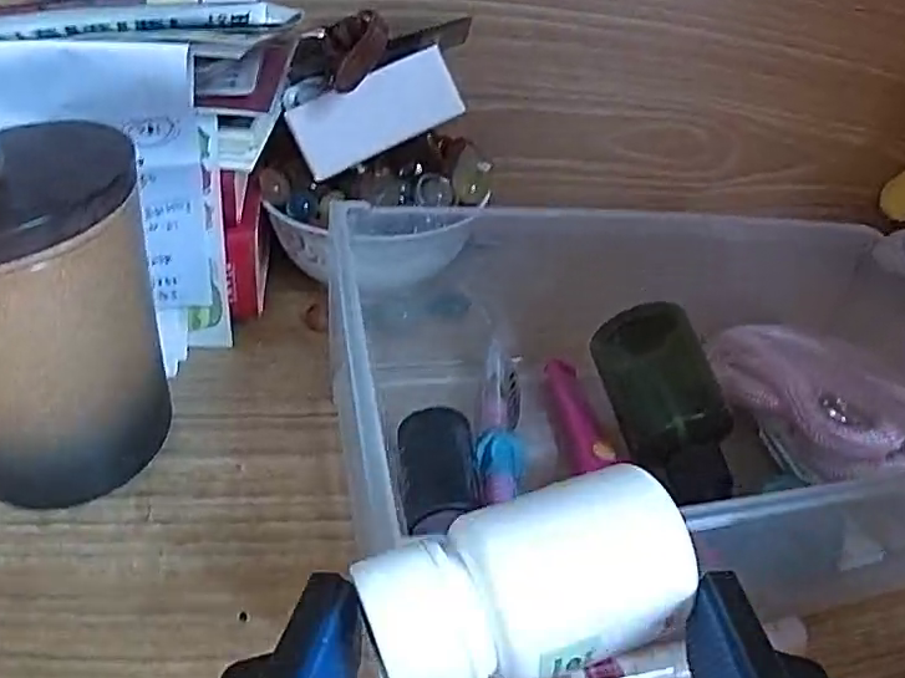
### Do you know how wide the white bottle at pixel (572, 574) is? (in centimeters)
Roughly 2.7cm.

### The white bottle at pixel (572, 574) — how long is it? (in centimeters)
Roughly 4.7cm at its longest.

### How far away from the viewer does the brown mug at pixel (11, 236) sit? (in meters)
0.166m or so.

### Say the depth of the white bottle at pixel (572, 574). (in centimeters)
Estimated at 10.4cm.

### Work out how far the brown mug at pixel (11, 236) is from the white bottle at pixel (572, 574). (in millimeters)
About 169mm.

